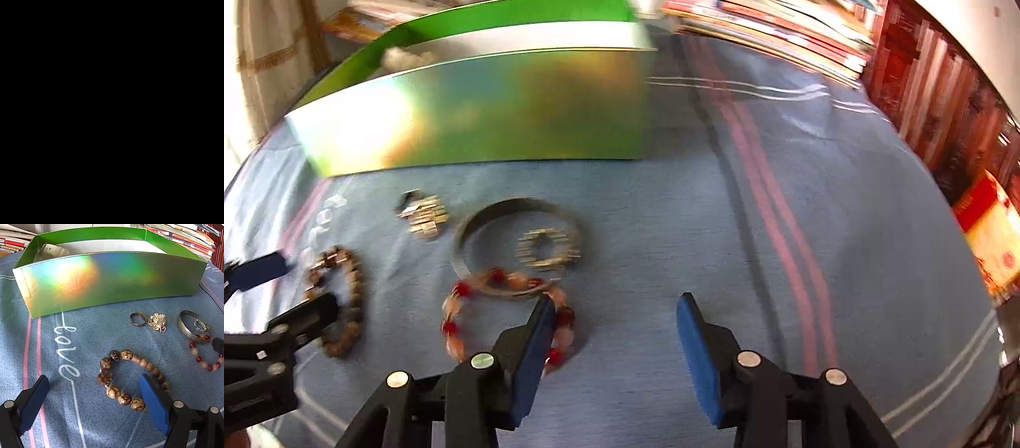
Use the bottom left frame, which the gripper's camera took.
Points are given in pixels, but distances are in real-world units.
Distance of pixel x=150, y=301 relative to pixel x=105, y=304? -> around 6.7 centimeters
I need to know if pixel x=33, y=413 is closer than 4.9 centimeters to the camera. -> nope
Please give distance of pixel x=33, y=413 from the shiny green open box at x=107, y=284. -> around 14.6 centimeters
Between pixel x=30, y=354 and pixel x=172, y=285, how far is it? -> around 20.9 centimeters
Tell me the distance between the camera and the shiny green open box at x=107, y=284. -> around 15.3 centimeters
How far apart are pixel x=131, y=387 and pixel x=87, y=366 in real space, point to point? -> around 4.6 centimeters
